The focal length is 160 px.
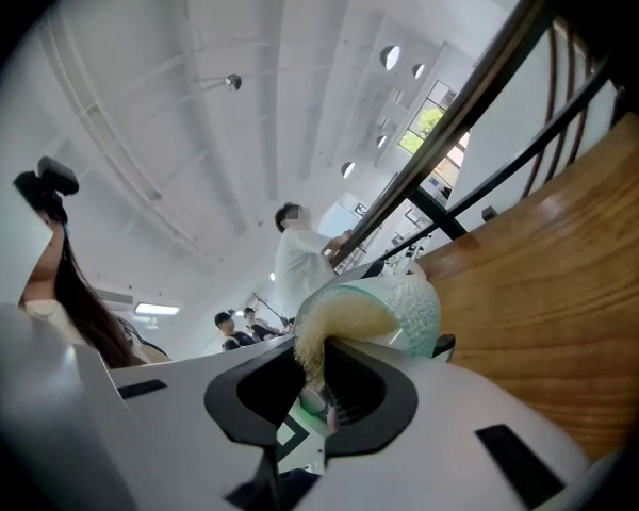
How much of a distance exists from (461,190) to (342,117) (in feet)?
13.206

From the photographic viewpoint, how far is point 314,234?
3.342ft

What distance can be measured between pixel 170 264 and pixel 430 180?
7.921 metres

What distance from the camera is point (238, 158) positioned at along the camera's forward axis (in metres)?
2.623

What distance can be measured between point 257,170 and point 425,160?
3.646m

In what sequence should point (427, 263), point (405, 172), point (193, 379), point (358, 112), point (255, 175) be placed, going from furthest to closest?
1. point (358, 112)
2. point (255, 175)
3. point (427, 263)
4. point (405, 172)
5. point (193, 379)

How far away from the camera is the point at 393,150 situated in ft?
16.396

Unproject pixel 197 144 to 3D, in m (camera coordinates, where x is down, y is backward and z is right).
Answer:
(-1.738, -1.838, -1.892)

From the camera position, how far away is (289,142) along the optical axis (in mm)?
3255

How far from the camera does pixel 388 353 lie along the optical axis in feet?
0.237

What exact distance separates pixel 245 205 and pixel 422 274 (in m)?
3.995

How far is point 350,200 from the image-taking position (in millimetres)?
5112

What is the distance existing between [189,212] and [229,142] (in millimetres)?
1479

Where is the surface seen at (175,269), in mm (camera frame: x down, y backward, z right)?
(310, -2783, -3127)

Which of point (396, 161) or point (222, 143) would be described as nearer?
point (222, 143)

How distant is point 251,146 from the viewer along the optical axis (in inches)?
105.26

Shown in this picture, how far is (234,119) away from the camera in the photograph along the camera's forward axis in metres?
2.027

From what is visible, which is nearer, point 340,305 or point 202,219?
point 340,305

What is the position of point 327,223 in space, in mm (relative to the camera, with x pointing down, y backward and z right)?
(-1057, -5151, 259)

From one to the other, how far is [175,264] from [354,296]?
4058 mm

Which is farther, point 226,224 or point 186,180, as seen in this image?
point 226,224

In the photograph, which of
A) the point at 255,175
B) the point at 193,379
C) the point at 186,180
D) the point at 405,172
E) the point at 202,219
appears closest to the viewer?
the point at 193,379

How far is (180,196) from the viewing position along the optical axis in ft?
7.026
